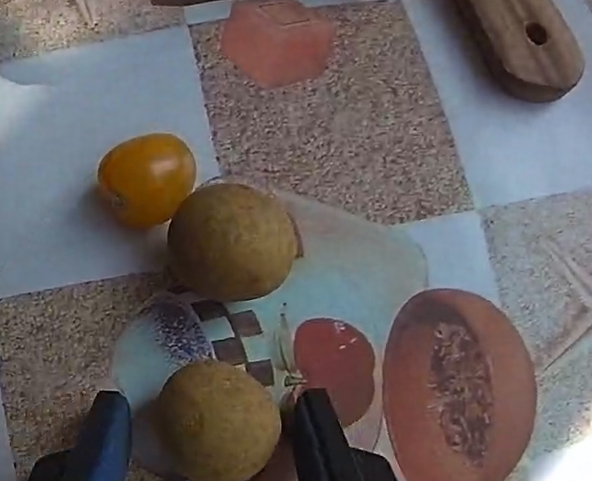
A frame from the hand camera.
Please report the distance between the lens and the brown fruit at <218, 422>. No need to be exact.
106 mm.
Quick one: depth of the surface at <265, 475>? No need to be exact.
124 mm.
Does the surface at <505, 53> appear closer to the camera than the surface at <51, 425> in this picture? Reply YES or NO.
NO.
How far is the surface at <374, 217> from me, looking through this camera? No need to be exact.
141 mm.
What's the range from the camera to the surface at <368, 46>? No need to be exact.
152 mm.
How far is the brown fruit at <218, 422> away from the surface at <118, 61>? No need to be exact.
98 mm.
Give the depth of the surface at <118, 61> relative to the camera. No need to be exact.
144 mm.
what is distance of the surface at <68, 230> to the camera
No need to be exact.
132 mm.
